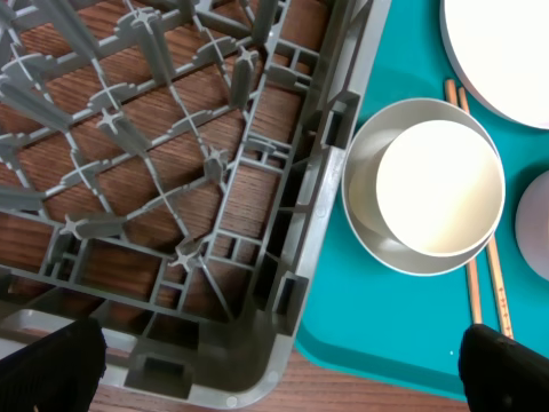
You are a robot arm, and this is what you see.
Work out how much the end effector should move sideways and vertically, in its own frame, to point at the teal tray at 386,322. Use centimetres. right 8.1 cm; down 13.7 cm
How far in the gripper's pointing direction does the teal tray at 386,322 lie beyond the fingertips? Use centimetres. 15.2 cm
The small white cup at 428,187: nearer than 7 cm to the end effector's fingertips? no
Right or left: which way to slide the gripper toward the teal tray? right
